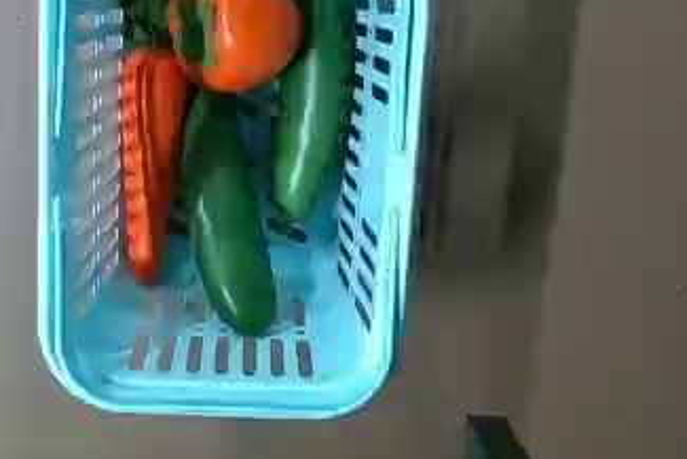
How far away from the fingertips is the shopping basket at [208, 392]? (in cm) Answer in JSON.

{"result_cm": 30.6}

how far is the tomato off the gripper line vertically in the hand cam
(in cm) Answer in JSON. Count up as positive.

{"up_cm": 8.4}

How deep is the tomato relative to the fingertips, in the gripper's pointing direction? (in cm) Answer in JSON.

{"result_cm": 34.3}

